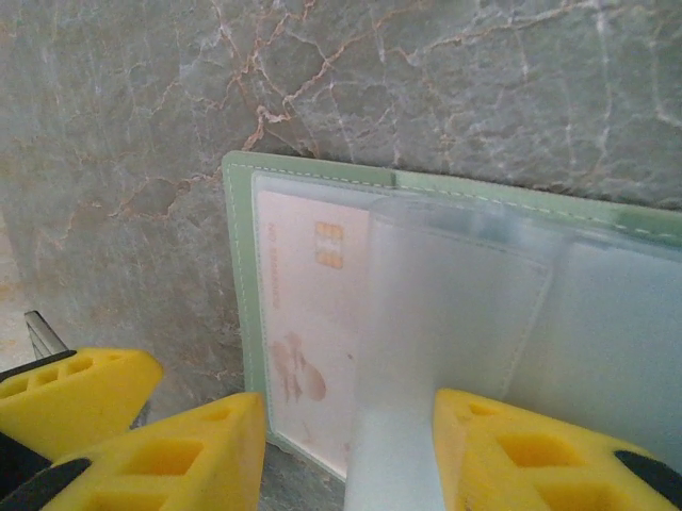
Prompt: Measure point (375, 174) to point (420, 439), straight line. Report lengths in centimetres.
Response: 6.4

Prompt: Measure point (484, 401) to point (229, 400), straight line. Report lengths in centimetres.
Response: 5.1

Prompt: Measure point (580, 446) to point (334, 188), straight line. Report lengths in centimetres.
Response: 6.9

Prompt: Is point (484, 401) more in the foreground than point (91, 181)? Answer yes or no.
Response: Yes.

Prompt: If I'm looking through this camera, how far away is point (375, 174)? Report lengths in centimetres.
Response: 9.5

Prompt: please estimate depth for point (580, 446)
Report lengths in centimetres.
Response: 6.5

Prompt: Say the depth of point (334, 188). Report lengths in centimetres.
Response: 9.9

